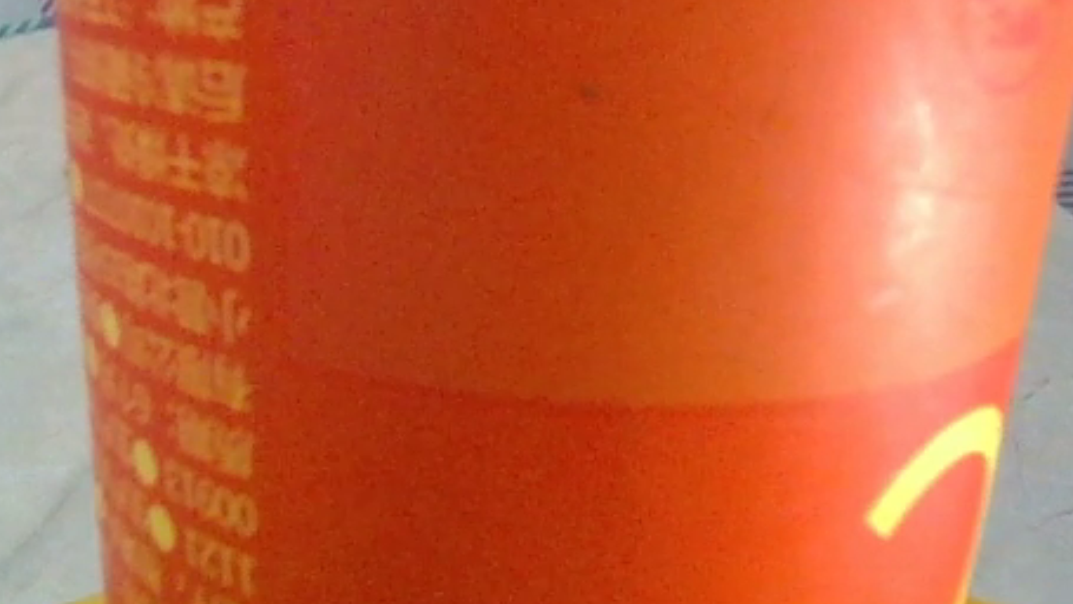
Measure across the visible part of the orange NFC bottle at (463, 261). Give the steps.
True size ≈ 6.2 cm
Opposite edges: (81, 261), (1036, 261)
Apparent size = 1036 - 81 = 955 px
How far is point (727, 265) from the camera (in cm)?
4.7
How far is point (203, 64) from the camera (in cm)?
5.1
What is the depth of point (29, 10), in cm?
60.6
